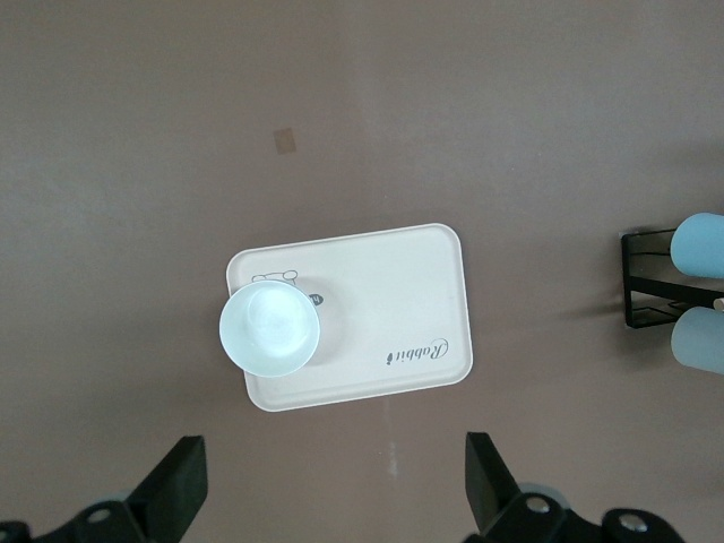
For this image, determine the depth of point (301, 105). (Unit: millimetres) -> The depth is 550mm.
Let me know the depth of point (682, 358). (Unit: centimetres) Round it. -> 52cm or so.
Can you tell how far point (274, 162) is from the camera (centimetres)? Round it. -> The depth is 56cm.
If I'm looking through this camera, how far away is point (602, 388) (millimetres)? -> Roughly 622mm.
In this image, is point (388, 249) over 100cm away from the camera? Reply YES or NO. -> NO
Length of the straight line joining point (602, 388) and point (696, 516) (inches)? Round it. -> approx 10in
